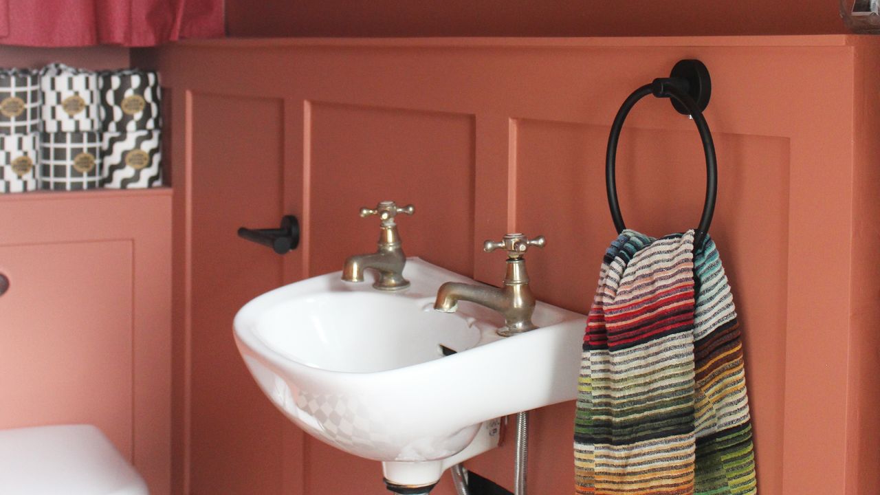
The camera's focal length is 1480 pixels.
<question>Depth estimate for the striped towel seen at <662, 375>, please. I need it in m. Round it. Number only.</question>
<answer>1.5</answer>
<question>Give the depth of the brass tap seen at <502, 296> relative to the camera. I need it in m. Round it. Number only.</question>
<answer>1.7</answer>
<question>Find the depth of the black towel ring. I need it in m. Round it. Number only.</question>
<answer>1.5</answer>
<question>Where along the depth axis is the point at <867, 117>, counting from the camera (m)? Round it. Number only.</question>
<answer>1.4</answer>
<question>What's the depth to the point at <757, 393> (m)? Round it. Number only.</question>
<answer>1.5</answer>
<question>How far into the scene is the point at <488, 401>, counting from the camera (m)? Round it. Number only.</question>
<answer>1.6</answer>
